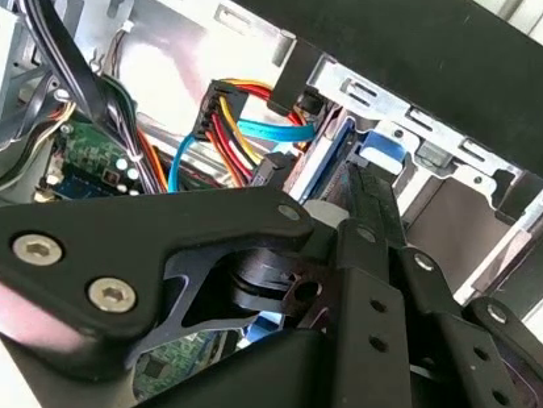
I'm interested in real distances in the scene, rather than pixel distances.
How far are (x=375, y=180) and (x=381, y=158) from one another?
36 mm

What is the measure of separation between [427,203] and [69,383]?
0.324 metres

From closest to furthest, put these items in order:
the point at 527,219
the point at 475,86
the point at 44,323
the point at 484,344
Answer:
the point at 44,323
the point at 484,344
the point at 475,86
the point at 527,219

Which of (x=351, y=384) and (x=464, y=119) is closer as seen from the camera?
(x=351, y=384)

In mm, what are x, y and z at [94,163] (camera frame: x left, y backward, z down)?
(123, -380, -27)

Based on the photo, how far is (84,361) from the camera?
6.9 centimetres

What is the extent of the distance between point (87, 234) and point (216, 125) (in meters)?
0.124

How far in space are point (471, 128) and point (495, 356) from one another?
98 mm

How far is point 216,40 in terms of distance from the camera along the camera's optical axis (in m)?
0.345

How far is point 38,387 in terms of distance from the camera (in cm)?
6.8

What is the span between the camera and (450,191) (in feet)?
1.087

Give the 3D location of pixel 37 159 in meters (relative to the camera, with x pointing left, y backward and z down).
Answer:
(0.166, -0.392, -0.031)

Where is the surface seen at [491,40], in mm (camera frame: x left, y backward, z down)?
(-68, -157, -51)

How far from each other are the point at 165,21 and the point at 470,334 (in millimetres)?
306

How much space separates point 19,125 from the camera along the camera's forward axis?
1.000ft

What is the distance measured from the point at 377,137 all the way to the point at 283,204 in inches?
3.51

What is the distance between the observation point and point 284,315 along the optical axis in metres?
0.114

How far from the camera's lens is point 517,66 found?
0.522 ft

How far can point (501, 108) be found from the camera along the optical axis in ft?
0.543

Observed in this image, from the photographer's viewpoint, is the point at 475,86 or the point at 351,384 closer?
the point at 351,384

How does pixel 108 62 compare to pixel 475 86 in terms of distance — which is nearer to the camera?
pixel 475 86

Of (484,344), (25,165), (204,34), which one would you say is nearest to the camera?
(484,344)

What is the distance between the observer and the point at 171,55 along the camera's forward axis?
0.355m
